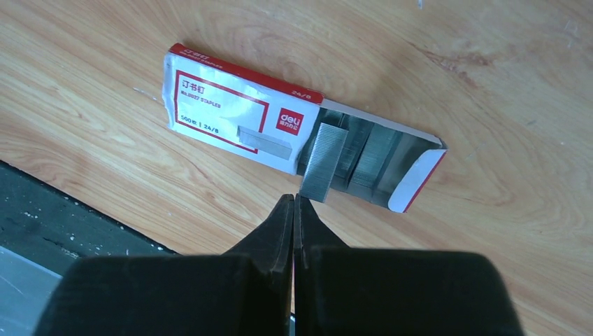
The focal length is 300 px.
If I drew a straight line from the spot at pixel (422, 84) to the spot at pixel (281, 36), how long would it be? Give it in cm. 5.9cm
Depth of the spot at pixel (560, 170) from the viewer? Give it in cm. 12.2cm
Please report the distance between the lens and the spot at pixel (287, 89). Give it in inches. 4.9in
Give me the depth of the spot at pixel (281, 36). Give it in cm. 12.1cm
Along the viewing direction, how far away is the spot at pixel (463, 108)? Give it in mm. 118mm
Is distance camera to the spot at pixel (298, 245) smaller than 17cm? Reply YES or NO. YES
